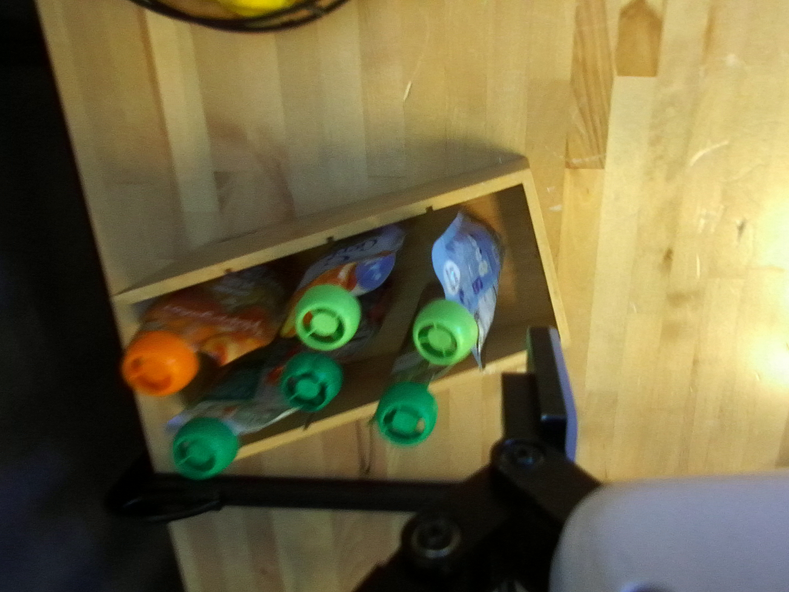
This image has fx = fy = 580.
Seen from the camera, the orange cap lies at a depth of 290 millimetres.
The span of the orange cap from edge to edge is 33 millimetres.
